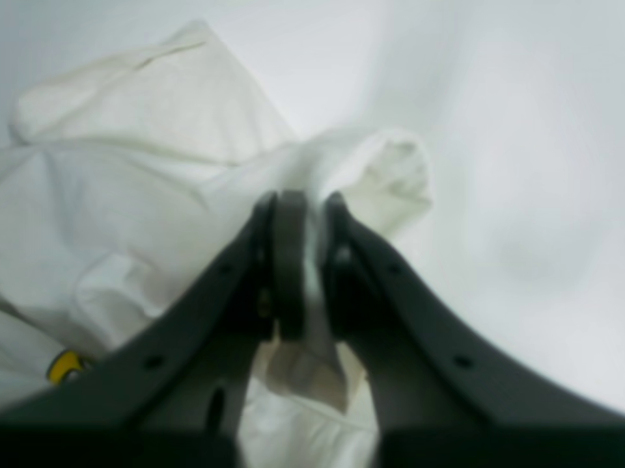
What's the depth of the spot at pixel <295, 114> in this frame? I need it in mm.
205 millimetres
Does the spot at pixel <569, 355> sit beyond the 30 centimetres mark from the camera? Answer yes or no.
no
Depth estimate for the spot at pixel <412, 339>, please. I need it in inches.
2.5 inches
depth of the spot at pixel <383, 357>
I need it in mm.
79 millimetres
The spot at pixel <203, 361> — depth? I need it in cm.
6.3 centimetres
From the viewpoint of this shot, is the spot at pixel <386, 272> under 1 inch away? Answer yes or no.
no
